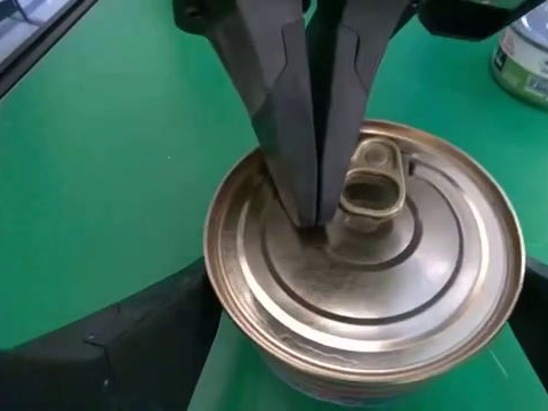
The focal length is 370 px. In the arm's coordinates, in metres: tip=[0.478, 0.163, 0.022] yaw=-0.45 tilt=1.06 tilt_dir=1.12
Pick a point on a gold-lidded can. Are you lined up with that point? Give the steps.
Gold-lidded can: pixel (364, 263)
Spot straight below the gripper: (361, 269)
Error right in the image: about -0.001 m
Error up in the image: about -0.007 m
Image right, in the arm's axes = (cos(yaw), sin(yaw)) = (cos(-0.45), sin(-0.45)) = (0.900, -0.435)
Image up, in the arm's axes = (-sin(yaw), cos(yaw)) = (0.435, 0.900)
Move = error right * image right + error up * image up = -0.001 * (0.900, -0.435) + (-0.007) * (0.435, 0.900) = (-0.004, -0.006) m
Goal = tip + move = (0.478, 0.163) + (-0.004, -0.006) = (0.474, 0.157) m
Distance to move = sqrt((-0.004)^2 + (-0.006)^2) = 0.007 m
Lined up (within 0.02 m)? 0.007 < 0.02, so yes
